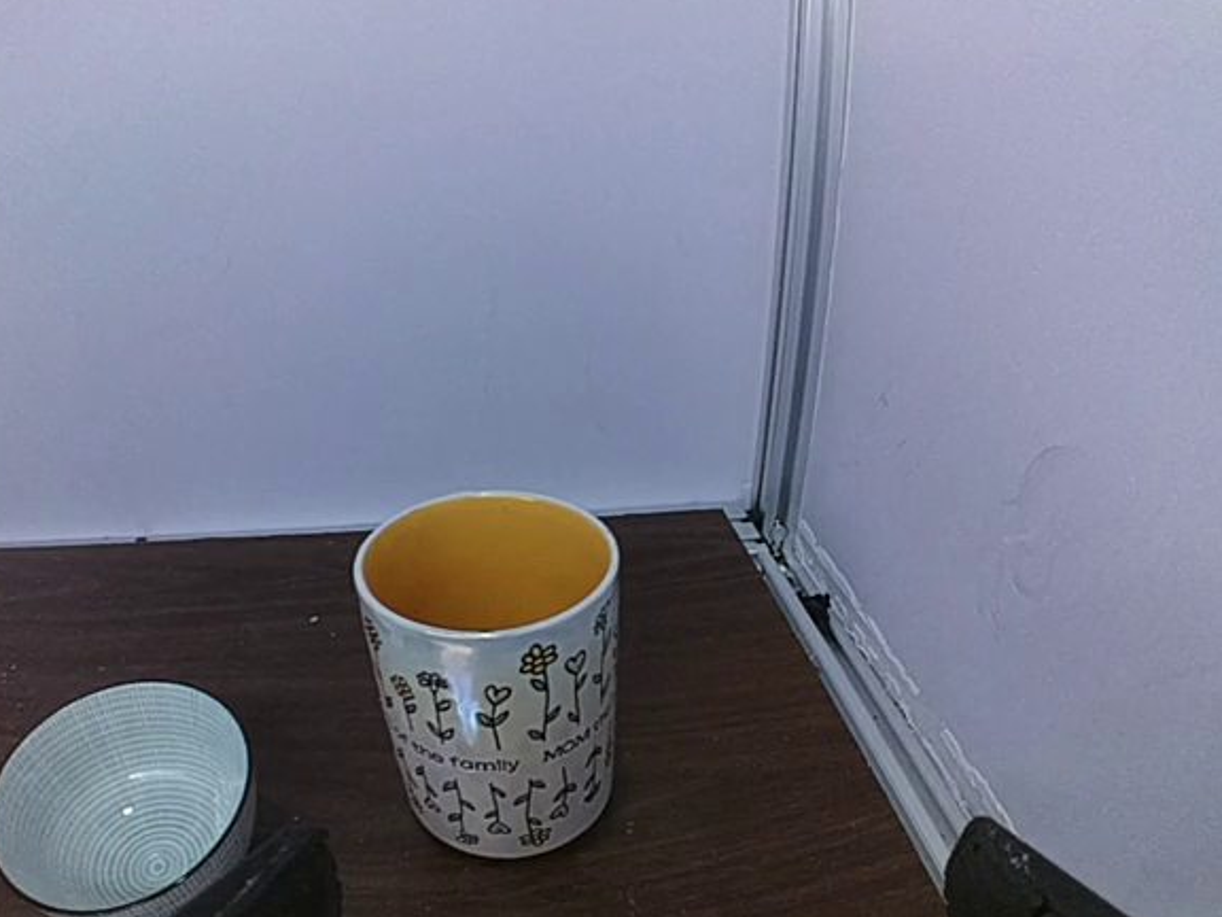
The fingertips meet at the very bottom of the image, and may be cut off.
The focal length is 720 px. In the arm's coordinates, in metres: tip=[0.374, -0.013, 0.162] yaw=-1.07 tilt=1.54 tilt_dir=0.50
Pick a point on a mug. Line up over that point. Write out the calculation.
Mug: at (491, 669)
Going straight down, the gripper lands: below the picture
Gap right in the picture ≈ -0.041 m
Gap up in the picture ≈ 0.100 m
Picture right, in the arm's axes = (cos(yaw), sin(yaw)) = (cos(-1.07), sin(-1.07)) = (0.480, -0.877)
Picture up, in the arm's axes = (-sin(yaw), cos(yaw)) = (0.877, 0.480)
Move = gap right × picture right + gap up × picture up = -0.041 × (0.480, -0.877) + 0.100 × (0.877, 0.480) = (0.068, 0.084) m
Target = tip + move = (0.374, -0.013) + (0.068, 0.084) = (0.442, 0.071) m
Length of the move = √(0.068² + 0.084²) = 0.108 m
Lined up to begin with (within 0.02 m)? 0.108 ≥ 0.02, so no
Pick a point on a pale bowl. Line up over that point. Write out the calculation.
Pale bowl: at (121, 803)
Going straight down, the gripper lands: below the picture
Gap right in the picture ≈ -0.209 m
Gap up in the picture ≈ 0.088 m
Picture right, in the arm's axes = (cos(yaw), sin(yaw)) = (cos(-1.07), sin(-1.07)) = (0.480, -0.877)
Picture up, in the arm's axes = (-sin(yaw), cos(yaw)) = (0.877, 0.480)
Move = gap right × picture right + gap up × picture up = -0.209 × (0.480, -0.877) + 0.088 × (0.877, 0.480) = (-0.023, 0.226) m
Target = tip + move = (0.374, -0.013) + (-0.023, 0.226) = (0.351, 0.213) m
Length of the move = √((-0.023)² + 0.226²) = 0.227 m
Lined up to begin with (within 0.02 m)? 0.227 ≥ 0.02, so no
